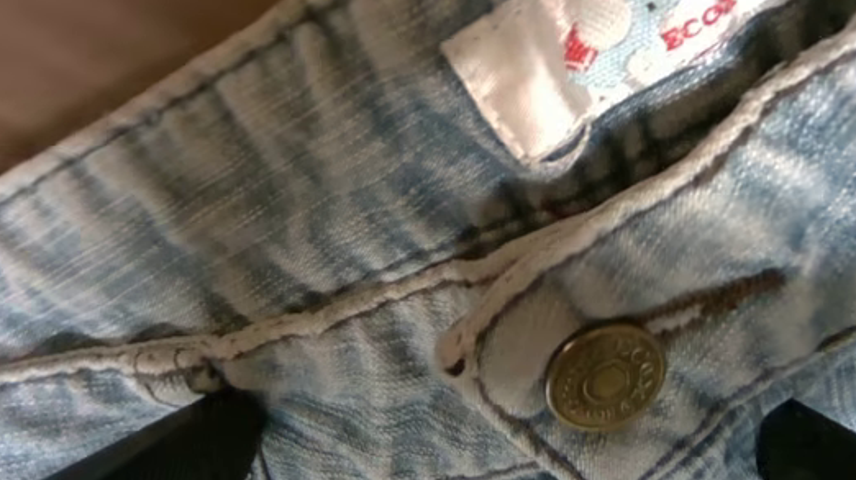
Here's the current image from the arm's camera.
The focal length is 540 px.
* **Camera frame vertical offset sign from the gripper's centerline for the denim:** Up.
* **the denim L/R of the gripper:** Left.
